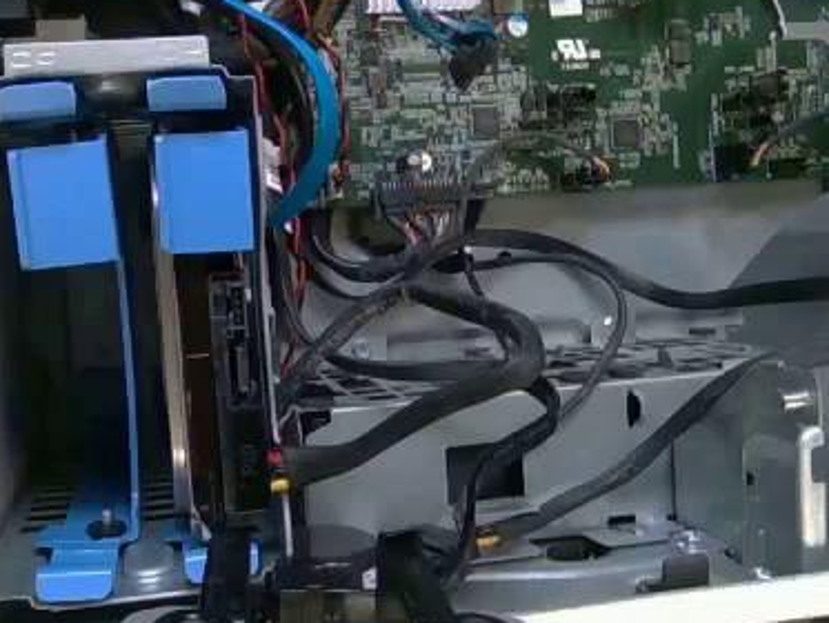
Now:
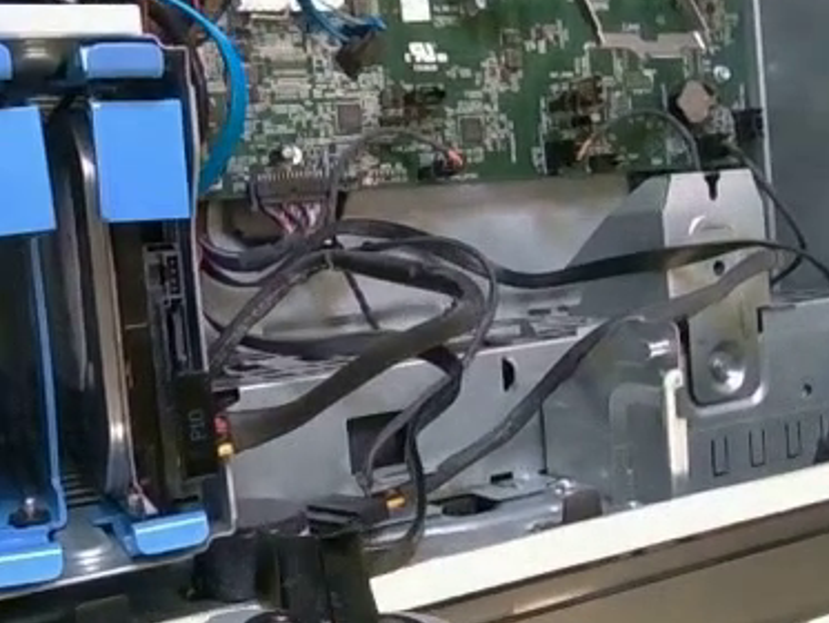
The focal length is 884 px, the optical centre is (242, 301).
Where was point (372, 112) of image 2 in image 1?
[511, 115]
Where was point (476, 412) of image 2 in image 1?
[597, 447]
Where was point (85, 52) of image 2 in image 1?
[150, 86]
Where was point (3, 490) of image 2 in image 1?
[98, 495]
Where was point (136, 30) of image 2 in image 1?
[204, 60]
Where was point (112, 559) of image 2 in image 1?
[171, 580]
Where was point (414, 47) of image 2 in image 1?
[563, 44]
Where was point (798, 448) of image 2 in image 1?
out of view
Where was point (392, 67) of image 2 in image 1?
[535, 67]
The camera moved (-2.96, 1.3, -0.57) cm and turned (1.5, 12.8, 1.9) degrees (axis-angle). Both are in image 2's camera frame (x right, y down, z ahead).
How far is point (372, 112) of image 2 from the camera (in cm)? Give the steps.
In image 1: (511, 115)
Lens distortion: small
Corrected for the turn = (511, 115) rotated by (-1.5, -12.8, -1.9) degrees = (299, 141)
Shift in x = 299 - 372 = -73 px
Pixels from centre = 299 - 242 = 57 px
Depth = (focal length * move right - pixels from centre * move ahead) / shift = (884 * (-2.96) - 57 * (-0.57)) / (-73) = (-2616.64 - (-32.49)) / (-73) = -2584.15 / (-73) = 35.4 cm
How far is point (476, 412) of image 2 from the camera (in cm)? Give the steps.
In image 1: (597, 447)
Lens distortion: small
Corrected for the turn = (597, 447) rotated by (-1.5, -12.8, -1.9) degrees = (389, 453)
Shift in x = 389 - 476 = -87 px
Pixels from centre = 389 - 242 = 147 px
Depth = (focal length * move right - pixels from centre * move ahead) / shift = (884 * (-2.96) - 147 * (-0.57)) / (-87) = (-2616.64 - (-83.79)) / (-87) = -2532.85 / (-87) = 29.1 cm
